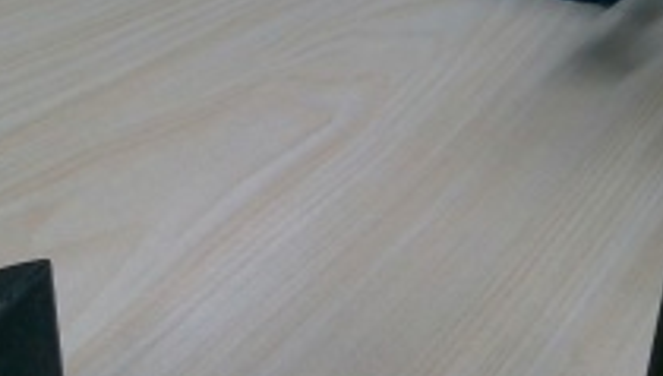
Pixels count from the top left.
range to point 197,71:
22.5cm
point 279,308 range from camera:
16.1cm
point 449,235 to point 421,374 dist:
4.5cm
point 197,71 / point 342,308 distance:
10.2cm
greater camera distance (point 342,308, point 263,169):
point 263,169
